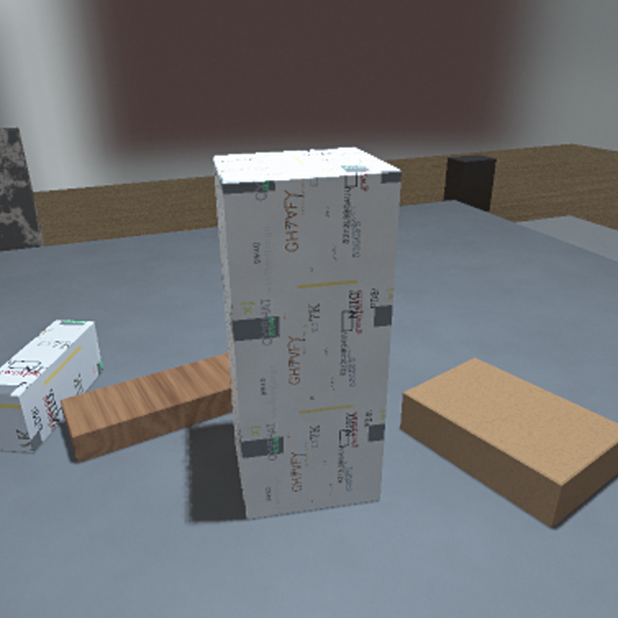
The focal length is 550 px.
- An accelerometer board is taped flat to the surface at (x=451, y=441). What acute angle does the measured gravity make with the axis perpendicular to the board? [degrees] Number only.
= 90
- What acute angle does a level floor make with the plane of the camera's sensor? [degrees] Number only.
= 65
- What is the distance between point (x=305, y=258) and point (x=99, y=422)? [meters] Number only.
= 0.174
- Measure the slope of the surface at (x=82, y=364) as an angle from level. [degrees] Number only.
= 90
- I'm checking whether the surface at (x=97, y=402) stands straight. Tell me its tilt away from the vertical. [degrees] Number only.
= 90
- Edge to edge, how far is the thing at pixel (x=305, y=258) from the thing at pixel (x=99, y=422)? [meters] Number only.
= 0.030
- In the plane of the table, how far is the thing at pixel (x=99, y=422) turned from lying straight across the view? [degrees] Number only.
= 32
